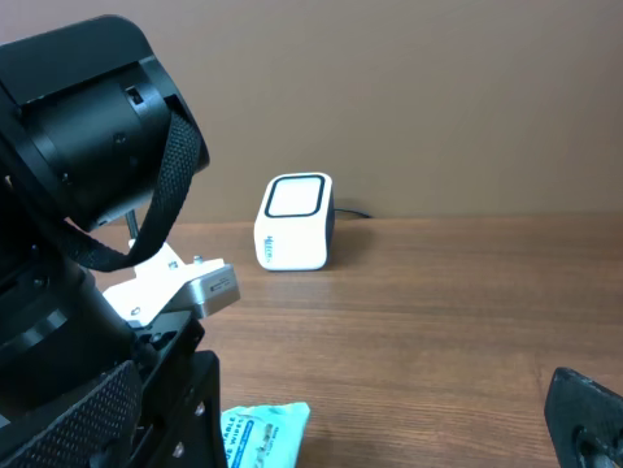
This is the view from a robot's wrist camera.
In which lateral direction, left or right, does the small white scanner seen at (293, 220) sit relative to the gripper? left
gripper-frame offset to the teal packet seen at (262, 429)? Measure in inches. 2.1 in left, 6.3 in down, 4.9 in forward
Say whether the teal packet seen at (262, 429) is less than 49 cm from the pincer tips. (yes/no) yes
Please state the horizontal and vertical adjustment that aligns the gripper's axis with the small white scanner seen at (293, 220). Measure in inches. 2.5 in left, 5.0 in down
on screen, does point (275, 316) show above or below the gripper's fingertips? above
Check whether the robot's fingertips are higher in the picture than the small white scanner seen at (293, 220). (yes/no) no
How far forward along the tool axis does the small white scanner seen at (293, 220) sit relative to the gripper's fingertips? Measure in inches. 15.6 in
